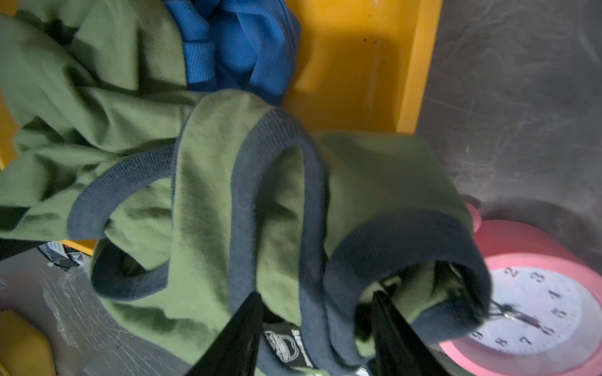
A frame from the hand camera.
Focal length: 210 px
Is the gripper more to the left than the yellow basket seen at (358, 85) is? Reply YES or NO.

YES

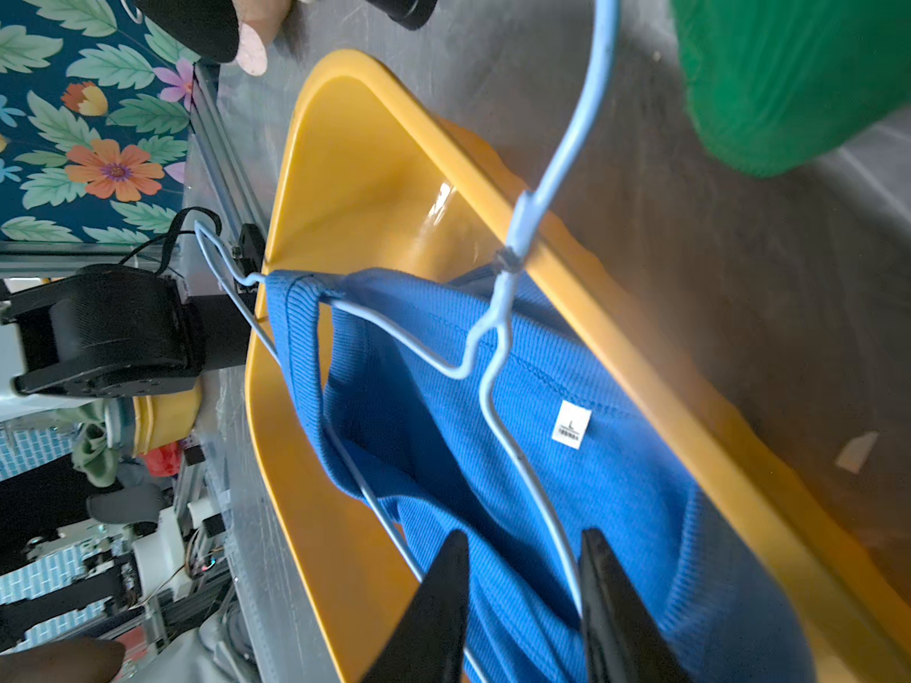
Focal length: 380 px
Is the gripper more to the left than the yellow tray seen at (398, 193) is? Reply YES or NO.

NO

